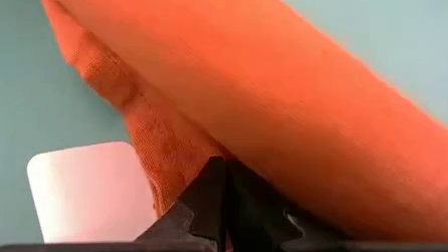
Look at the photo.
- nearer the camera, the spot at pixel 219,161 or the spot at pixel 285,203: the spot at pixel 285,203
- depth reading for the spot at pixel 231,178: 9.3 cm
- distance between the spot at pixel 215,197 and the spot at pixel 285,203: 1.6 cm
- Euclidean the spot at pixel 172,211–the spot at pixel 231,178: 2.7 cm
